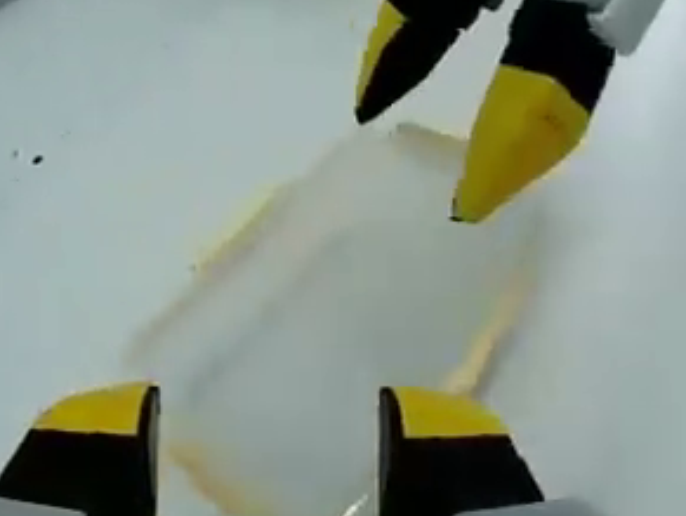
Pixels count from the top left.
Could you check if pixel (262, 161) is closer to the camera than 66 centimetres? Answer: Yep
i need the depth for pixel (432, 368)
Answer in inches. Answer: 9.3 inches
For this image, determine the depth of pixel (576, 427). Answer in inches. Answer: 8.2 inches
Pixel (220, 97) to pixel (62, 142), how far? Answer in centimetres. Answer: 14.7 centimetres
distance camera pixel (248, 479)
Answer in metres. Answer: 0.207 metres
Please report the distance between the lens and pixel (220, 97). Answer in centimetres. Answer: 39.3 centimetres
